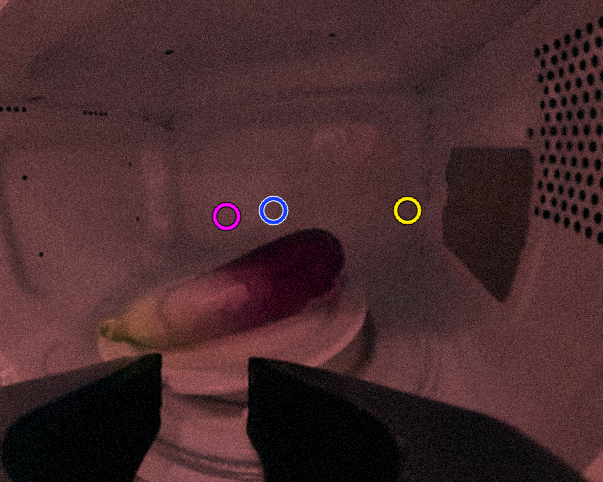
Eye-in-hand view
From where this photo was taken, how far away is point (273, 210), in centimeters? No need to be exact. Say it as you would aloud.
thirty centimetres
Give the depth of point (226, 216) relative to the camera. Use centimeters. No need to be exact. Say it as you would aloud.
thirty-one centimetres
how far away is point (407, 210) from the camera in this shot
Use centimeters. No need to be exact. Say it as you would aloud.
twenty-eight centimetres
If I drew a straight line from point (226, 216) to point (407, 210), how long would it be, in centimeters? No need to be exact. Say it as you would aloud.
twenty centimetres
